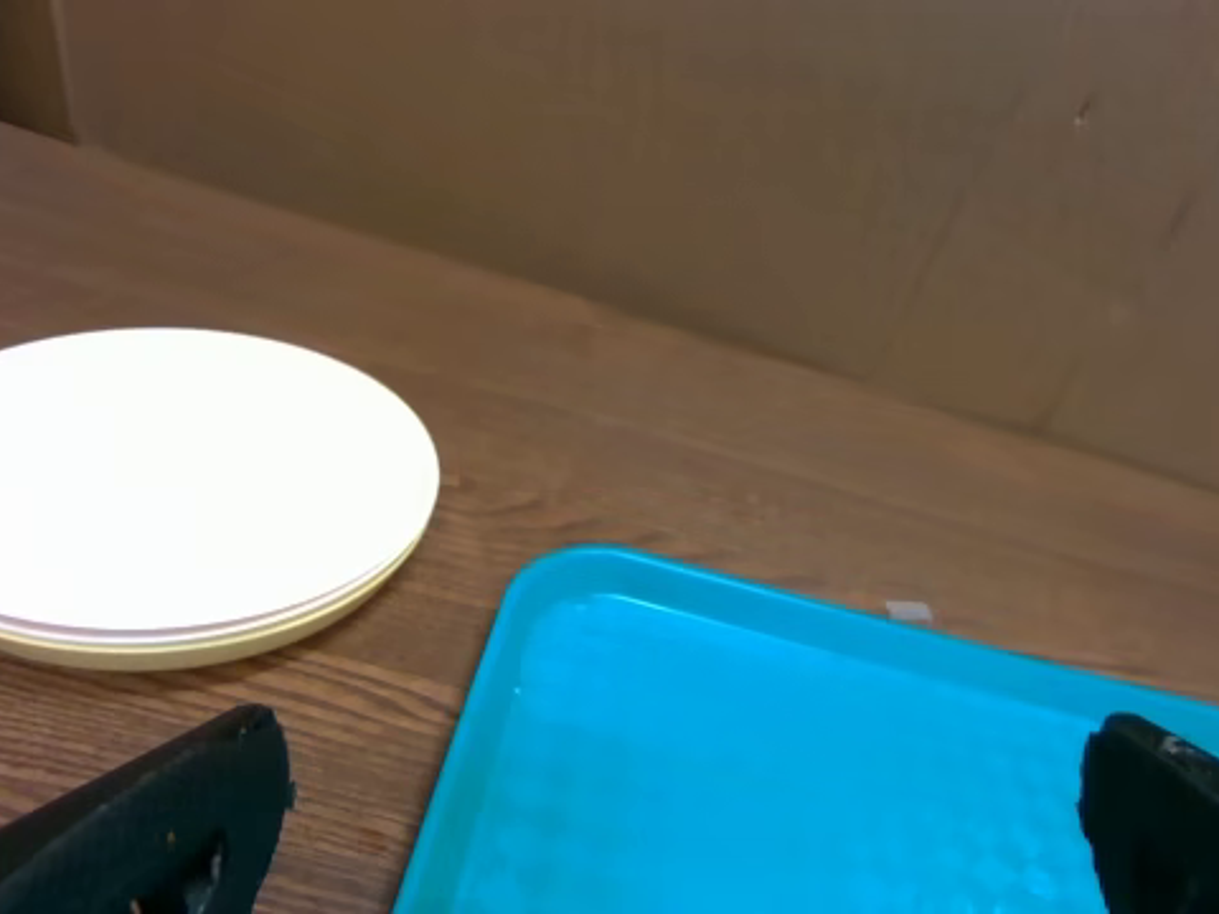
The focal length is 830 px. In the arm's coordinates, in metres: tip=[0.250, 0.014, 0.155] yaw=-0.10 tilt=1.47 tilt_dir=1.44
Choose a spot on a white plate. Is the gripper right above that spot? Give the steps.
White plate: pixel (143, 481)
Where the gripper would land: below the image
Error right in the image ≈ -0.171 m
Error up in the image ≈ 0.203 m
Image right, in the arm's axes = (cos(yaw), sin(yaw)) = (cos(-0.10), sin(-0.10)) = (0.995, -0.100)
Image up, in the arm's axes = (-sin(yaw), cos(yaw)) = (0.100, 0.995)
Move = error right × image right + error up × image up = -0.171 × (0.995, -0.100) + 0.203 × (0.100, 0.995) = (-0.150, 0.219) m
Target = tip + move = (0.250, 0.014) + (-0.150, 0.219) = (0.100, 0.233) m
Length of the move = √((-0.150)² + 0.219²) = 0.265 m
Lined up (within 0.02 m)? 0.265 ≥ 0.02, so no
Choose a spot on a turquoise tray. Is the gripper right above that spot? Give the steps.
Turquoise tray: pixel (742, 747)
Where the gripper would land: below the image
Error right in the image ≈ 0.074 m
Error up in the image ≈ 0.140 m
Image right, in the arm's axes = (cos(yaw), sin(yaw)) = (cos(-0.10), sin(-0.10)) = (0.995, -0.100)
Image up, in the arm's axes = (-sin(yaw), cos(yaw)) = (0.100, 0.995)
Move = error right × image right + error up × image up = 0.074 × (0.995, -0.100) + 0.140 × (0.100, 0.995) = (0.088, 0.132) m
Target = tip + move = (0.250, 0.014) + (0.088, 0.132) = (0.338, 0.146) m
Length of the move = √(0.088² + 0.132²) = 0.159 m
Lined up (within 0.02 m)? 0.159 ≥ 0.02, so no
